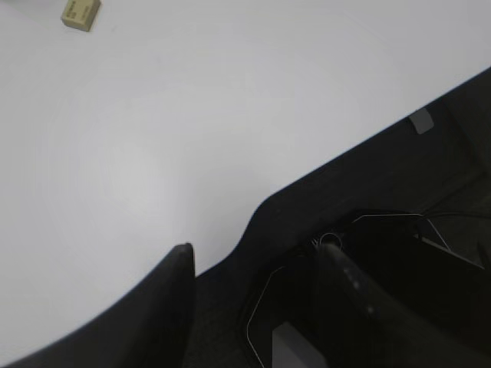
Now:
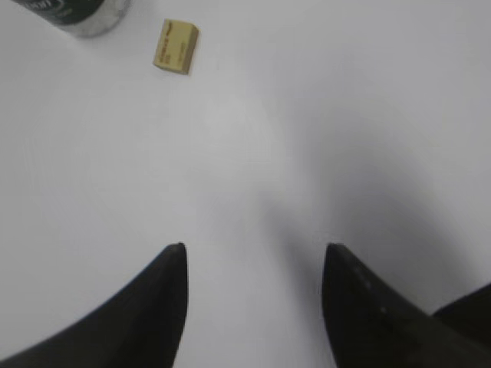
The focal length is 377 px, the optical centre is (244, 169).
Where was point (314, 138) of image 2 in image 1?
[184, 76]
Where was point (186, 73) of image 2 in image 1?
[88, 30]
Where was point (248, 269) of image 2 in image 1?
[131, 169]
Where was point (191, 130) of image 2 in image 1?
[89, 68]
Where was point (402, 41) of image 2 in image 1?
[240, 20]
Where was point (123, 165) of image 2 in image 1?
[28, 93]
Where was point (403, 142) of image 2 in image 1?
[243, 81]
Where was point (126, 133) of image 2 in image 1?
[33, 69]
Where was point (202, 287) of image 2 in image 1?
[91, 185]
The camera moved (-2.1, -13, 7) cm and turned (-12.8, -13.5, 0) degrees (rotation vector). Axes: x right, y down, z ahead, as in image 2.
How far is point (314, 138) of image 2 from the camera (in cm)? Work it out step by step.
Match in image 1: (184, 76)
Lens distortion: small
Corrected for the turn = (184, 76) rotated by (12.8, 13.5, 0) degrees = (272, -19)
Disparity in y = -19 - 138 = -157 px
Pixels from centre = -19 - 169 = -188 px
Depth = (focal length * move down - pixels from centre * move ahead) / disparity = (377 * (-13) - (-188) * 7) / (-157) = (-4901 - (-1316)) / (-157) = -3585 / (-157) = 22.8 cm
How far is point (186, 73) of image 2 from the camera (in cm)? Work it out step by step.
Match in image 1: (88, 30)
Lens distortion: small
Corrected for the turn = (88, 30) rotated by (12.8, 13.5, 0) degrees = (173, -62)
Disparity in y = -62 - 73 = -135 px
Pixels from centre = -62 - 169 = -231 px
Depth = (focal length * move down - pixels from centre * move ahead) / disparity = (377 * (-13) - (-231) * 7) / (-135) = (-4901 - (-1617)) / (-135) = -3284 / (-135) = 24.3 cm
